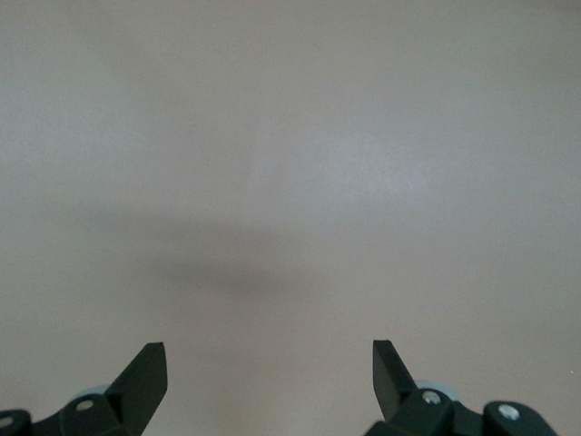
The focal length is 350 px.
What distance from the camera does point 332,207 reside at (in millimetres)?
566

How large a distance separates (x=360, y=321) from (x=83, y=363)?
1.616ft

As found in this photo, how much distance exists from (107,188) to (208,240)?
0.19m

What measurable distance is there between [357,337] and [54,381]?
0.54 metres

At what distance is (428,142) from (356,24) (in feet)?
0.70

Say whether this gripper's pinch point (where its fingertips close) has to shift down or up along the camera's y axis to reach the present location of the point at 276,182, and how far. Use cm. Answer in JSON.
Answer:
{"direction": "up", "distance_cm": 12.0}

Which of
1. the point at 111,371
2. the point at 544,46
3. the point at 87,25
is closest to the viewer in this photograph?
the point at 544,46

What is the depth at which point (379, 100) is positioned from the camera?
1.793 ft

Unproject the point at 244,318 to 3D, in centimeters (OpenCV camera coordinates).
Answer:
(-8.1, 16.7, 59.1)

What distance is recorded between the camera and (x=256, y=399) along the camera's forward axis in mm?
603

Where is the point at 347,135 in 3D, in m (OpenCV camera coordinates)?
(0.086, -0.132, 0.555)

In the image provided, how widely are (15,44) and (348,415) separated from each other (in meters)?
0.83

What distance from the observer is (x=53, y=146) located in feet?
1.92

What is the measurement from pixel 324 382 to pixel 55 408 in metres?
0.48

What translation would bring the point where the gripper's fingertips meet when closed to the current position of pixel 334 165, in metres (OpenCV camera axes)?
(0.077, -0.145, 0.396)

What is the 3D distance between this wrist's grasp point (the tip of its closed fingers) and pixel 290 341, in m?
0.45

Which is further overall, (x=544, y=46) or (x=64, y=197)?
(x=64, y=197)

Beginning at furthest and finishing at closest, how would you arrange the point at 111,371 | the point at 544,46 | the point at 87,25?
the point at 111,371 > the point at 87,25 > the point at 544,46

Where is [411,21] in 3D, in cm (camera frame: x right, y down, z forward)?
(18.2, -30.3, 53.3)

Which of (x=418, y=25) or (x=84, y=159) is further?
(x=84, y=159)

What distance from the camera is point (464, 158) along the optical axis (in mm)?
547

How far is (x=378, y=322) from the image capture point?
0.58m

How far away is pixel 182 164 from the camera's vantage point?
575 mm

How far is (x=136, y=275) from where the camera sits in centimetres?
59.6

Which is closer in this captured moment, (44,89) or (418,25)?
(418,25)

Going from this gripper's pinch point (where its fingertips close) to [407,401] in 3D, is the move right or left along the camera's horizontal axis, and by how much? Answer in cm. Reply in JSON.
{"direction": "right", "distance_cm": 4.6}

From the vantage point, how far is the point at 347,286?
1.891 feet
